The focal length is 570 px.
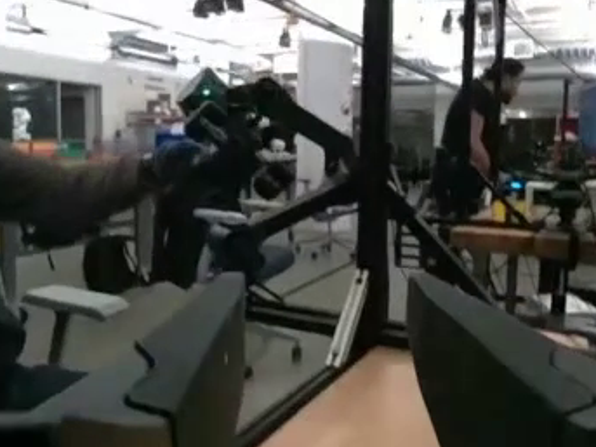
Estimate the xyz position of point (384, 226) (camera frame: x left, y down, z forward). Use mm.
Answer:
(-123, 4, 813)

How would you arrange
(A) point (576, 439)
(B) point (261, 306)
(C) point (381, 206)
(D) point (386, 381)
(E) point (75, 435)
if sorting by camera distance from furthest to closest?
(B) point (261, 306)
(C) point (381, 206)
(D) point (386, 381)
(A) point (576, 439)
(E) point (75, 435)

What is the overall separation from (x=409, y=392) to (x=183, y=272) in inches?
87.13

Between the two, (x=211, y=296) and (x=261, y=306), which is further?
(x=261, y=306)

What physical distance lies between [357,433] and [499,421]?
543 mm

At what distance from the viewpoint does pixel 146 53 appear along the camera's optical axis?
4893mm

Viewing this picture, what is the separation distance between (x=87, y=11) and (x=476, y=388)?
5285 mm

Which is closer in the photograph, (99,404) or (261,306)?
(99,404)

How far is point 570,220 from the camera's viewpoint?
1.939 meters

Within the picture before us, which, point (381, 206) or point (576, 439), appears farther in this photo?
point (381, 206)

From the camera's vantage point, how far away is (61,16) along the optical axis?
15.121ft

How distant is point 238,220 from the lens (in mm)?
945

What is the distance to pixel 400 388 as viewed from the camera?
27.55 inches

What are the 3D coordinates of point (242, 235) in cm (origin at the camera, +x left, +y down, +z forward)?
(9.2, 1.9, 93.1)

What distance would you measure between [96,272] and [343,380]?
367.1 cm

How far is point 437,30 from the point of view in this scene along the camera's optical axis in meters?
5.012

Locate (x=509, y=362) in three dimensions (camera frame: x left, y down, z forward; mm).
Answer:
(-26, 17, 71)

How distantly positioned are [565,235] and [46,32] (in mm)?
4339

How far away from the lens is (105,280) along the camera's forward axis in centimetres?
406.3

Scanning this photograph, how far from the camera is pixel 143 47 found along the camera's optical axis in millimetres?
4889

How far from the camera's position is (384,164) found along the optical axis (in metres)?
0.799

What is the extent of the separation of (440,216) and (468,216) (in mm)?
140

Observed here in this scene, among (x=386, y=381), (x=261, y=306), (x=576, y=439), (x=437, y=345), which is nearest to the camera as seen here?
(x=576, y=439)
